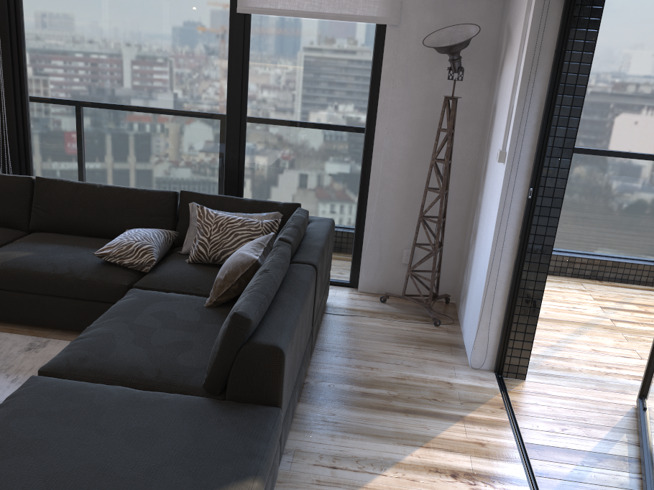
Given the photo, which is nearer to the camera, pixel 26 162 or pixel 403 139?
pixel 403 139

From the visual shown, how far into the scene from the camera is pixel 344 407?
305 cm

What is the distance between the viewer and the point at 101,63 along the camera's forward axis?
4.37 metres

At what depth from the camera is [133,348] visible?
2624mm

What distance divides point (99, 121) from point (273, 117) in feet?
4.09

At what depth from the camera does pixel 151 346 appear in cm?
266

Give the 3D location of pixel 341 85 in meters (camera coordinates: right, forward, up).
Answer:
(0.10, 4.25, 1.05)

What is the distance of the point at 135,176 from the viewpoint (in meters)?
4.58

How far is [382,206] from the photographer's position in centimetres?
437

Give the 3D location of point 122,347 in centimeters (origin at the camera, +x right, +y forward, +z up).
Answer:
(-85, 263, -43)

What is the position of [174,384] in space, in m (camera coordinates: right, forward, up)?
(-0.59, 2.44, -0.54)

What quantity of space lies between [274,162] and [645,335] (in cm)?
277

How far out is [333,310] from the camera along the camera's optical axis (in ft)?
13.7

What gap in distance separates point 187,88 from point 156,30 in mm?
417

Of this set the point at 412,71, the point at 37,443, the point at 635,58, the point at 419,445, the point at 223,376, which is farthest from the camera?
the point at 635,58

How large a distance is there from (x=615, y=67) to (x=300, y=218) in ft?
126

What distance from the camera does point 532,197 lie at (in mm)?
3260

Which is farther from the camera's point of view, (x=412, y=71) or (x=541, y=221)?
(x=412, y=71)

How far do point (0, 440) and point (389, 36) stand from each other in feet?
10.4

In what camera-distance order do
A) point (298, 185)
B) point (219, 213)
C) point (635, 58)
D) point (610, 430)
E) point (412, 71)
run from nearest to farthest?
point (610, 430)
point (219, 213)
point (412, 71)
point (298, 185)
point (635, 58)

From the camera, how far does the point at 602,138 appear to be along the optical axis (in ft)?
125

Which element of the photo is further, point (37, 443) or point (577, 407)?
point (577, 407)

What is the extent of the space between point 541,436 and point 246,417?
1.55m
